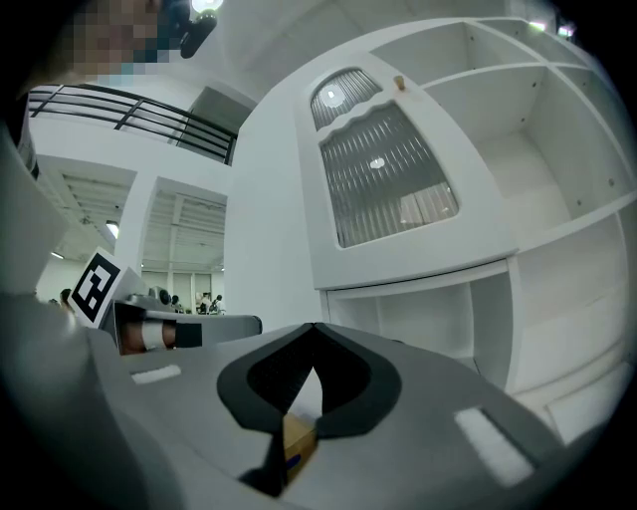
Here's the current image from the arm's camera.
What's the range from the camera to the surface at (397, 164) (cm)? I'd say 18.8 centimetres.
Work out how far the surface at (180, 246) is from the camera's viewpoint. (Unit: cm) It's roughly 287.0 centimetres from the lens.
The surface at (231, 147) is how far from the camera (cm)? It's 176.1 centimetres away.
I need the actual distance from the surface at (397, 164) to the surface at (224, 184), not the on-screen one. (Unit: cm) 190.4 centimetres
